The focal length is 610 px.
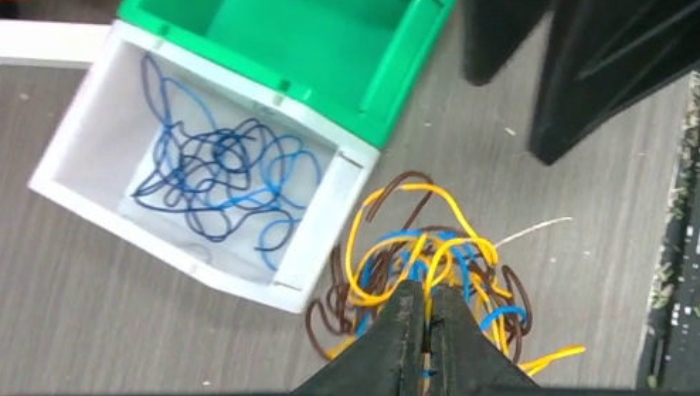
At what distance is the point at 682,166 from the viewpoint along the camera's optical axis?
384mm

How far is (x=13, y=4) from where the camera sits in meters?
0.526

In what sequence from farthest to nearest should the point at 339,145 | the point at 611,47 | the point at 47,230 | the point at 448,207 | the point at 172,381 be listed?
the point at 47,230
the point at 172,381
the point at 448,207
the point at 339,145
the point at 611,47

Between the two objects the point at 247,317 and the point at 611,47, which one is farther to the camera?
the point at 247,317

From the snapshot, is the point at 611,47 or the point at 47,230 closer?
the point at 611,47

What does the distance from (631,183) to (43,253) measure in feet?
1.416

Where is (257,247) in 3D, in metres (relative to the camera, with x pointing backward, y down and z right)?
(-0.444, 0.035, -0.064)

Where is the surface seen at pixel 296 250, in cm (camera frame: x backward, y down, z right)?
(-39.7, 3.4, -3.2)

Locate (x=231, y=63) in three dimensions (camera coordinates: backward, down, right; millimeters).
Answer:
(-386, -81, -70)

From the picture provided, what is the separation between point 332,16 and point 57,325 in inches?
12.01

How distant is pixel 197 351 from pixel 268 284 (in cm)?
9.7

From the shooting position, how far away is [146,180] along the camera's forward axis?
0.471m

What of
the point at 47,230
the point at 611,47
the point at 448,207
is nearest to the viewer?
the point at 611,47

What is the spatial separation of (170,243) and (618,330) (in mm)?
289

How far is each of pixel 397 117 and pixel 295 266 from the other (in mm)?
119

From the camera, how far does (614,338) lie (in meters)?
0.380

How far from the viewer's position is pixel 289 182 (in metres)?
0.446

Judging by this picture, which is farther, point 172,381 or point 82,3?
point 82,3

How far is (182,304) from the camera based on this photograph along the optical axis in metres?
0.458

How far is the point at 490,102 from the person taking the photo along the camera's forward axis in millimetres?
423

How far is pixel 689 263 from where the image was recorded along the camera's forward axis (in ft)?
1.227

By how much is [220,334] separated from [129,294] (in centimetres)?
7.6

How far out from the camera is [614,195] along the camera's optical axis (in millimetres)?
393
